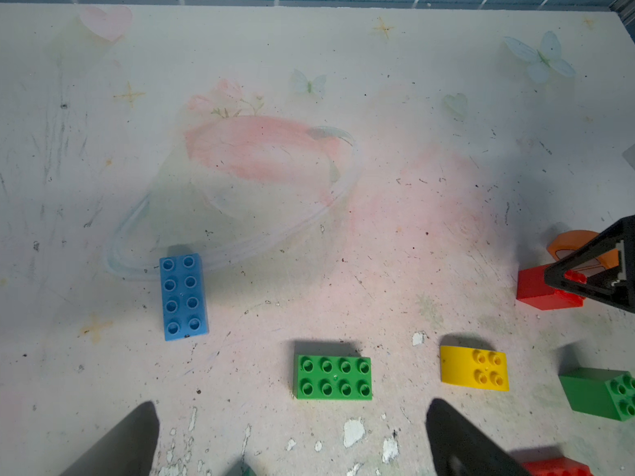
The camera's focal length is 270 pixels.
Which way to the green brick at 329,376 from the tool tip, left or right? Reply in plain English. -> Right, judging by the image.
Lateral shift needed to align the end effector with the blue square brick at 185,320? No need to be exact. Reply in plain English. -> 9 cm to the left or so.
Robot, how far forward along the gripper's axis is the blue square brick at 185,320 from your fingertips? No need to be exact. Reply in plain English. -> Roughly 11 cm ahead of the tips.
What's the distance to the green brick at 329,376 from the camera position? No need to be exact. Reply in plain English. -> 22 cm, roughly.
